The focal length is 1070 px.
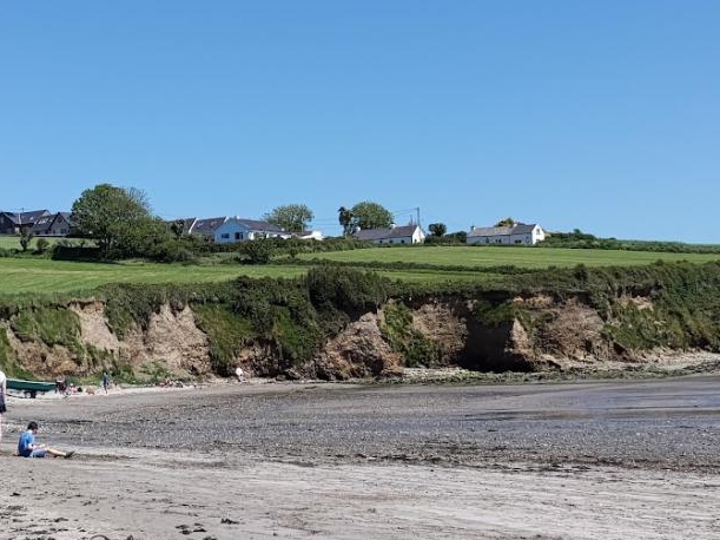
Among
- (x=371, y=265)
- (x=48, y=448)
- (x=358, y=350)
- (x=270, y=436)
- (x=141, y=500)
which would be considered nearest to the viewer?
(x=141, y=500)

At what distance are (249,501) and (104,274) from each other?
57762 mm

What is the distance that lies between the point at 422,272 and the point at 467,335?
11.6 m

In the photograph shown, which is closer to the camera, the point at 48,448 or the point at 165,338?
the point at 48,448

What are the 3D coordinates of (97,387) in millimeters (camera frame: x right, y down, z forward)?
(-12514, 5591, 50417)

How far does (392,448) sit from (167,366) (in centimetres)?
3572

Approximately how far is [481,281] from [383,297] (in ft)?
24.5

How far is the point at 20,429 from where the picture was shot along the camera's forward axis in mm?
30400

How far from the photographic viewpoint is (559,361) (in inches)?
2598

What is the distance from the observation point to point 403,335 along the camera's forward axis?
216 feet

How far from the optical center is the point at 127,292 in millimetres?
58842

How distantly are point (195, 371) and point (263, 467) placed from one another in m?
39.6

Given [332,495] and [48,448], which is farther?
[48,448]

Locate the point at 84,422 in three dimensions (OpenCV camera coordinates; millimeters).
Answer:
(-8710, 4825, 33405)

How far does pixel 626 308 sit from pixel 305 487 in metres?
55.4

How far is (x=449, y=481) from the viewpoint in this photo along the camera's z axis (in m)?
18.5

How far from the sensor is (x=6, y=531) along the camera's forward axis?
12.9 m

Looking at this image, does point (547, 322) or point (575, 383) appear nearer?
point (575, 383)

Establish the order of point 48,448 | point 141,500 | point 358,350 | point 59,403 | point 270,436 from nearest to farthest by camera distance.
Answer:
point 141,500
point 48,448
point 270,436
point 59,403
point 358,350

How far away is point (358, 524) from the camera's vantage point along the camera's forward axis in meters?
13.9

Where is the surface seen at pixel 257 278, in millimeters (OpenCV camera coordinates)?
(-6331, 560, 65836)

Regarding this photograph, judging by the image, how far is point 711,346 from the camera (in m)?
70.9

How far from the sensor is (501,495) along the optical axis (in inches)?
658
